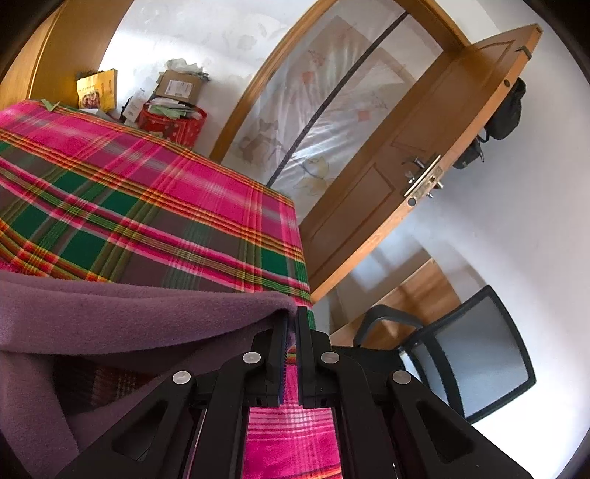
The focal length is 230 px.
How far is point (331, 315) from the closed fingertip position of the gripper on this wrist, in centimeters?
131.6

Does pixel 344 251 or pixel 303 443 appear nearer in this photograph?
pixel 303 443

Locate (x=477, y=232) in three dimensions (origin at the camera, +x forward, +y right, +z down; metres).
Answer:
(0.737, 0.779, -0.089)

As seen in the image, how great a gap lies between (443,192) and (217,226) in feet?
3.684

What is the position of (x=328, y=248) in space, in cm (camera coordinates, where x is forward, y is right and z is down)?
(100.5, 14.8, -1.9)

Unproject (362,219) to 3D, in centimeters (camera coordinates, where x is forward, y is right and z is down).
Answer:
(83.0, 25.6, -12.9)

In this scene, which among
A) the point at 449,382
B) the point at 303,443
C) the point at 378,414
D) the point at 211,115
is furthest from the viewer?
the point at 211,115

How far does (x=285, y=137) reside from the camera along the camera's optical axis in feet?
4.478

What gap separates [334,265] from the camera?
0.822 meters

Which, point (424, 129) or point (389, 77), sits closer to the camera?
point (424, 129)

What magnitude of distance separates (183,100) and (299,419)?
3.842ft

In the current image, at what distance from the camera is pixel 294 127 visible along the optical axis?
1324 millimetres

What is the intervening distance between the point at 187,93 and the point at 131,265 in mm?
1025

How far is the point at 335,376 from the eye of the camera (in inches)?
2.72

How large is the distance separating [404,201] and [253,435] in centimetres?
65.6

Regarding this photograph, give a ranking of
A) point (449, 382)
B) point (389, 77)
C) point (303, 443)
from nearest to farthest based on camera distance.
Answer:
point (303, 443)
point (449, 382)
point (389, 77)

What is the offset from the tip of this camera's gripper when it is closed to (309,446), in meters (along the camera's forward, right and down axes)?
(0.001, 0.010, 0.115)

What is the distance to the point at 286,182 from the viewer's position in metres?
1.602

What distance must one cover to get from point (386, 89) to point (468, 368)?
1628 mm

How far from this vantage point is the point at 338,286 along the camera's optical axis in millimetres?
1453

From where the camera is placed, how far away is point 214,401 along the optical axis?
0.053m

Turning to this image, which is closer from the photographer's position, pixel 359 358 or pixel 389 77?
pixel 359 358

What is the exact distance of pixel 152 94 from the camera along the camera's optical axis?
705 mm

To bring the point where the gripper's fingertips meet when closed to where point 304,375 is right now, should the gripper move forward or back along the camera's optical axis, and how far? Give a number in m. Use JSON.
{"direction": "back", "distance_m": 0.058}

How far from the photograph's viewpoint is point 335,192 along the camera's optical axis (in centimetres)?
150.1

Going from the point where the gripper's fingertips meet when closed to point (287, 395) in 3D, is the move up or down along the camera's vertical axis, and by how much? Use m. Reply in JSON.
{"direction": "down", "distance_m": 0.076}

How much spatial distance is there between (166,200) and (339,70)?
56.42 inches
